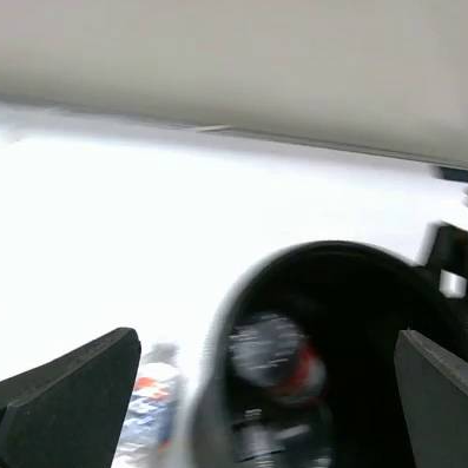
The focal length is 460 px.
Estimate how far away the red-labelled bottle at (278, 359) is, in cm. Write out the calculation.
Real span ~ 6.3 cm
Opposite edges: (260, 386), (300, 329)
Apparent span = sqrt((300 - 260)**2 + (386 - 329)**2) = 70 px
Depth = focal length * real span / apparent span = 460 * 6.3 / 70 = 41.4 cm
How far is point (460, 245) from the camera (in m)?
0.483
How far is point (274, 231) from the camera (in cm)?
68.8
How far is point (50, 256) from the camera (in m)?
0.565
